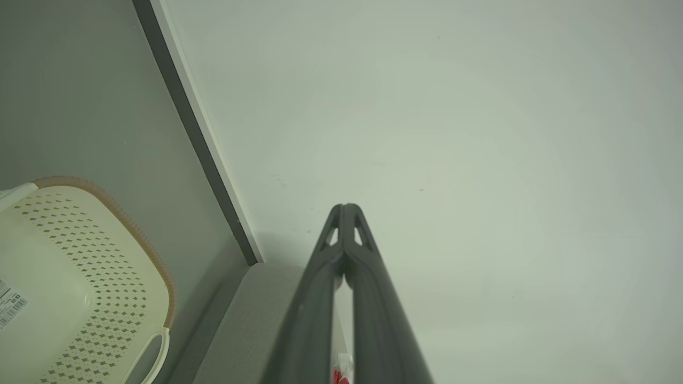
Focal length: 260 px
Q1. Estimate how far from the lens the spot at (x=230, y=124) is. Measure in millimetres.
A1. It's roughly 633mm from the lens.

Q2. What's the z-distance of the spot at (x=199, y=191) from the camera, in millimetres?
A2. That's 718mm.

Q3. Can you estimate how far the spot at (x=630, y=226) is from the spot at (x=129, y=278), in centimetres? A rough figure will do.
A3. That's roughly 118cm.

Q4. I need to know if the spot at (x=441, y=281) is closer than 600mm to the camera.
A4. No.

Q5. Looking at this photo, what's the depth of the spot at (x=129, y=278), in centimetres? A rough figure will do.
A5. Close to 41cm.

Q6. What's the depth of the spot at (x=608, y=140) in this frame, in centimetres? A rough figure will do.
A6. Around 57cm.

